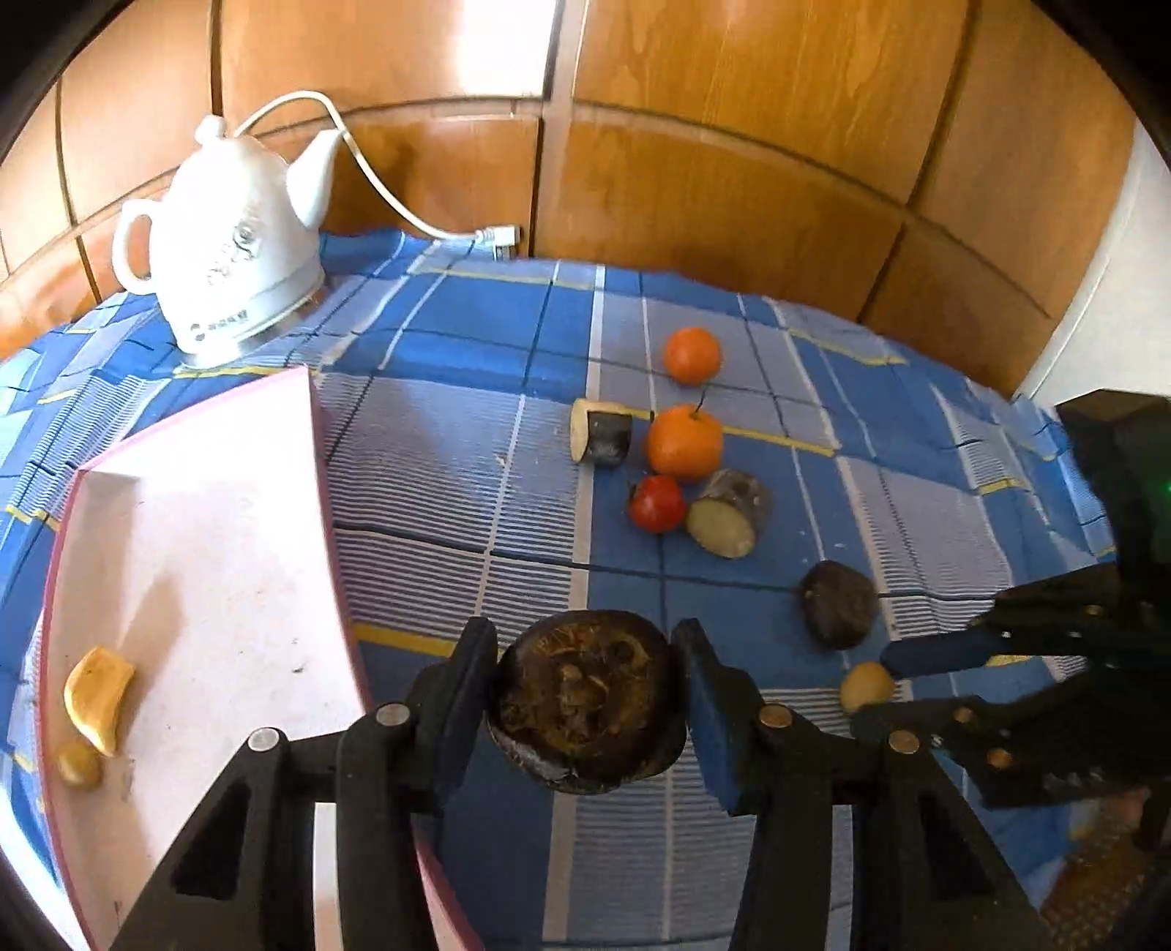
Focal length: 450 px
Operator: One statement says the pink tray at (219, 526) is right of the image centre; another says it is left. Which should be accepted, the second or the first?
Robot: the second
Operator: Sharing only one half of the picture, right or left, which half would mostly leave out the pink tray at (219, 526)?
Robot: right
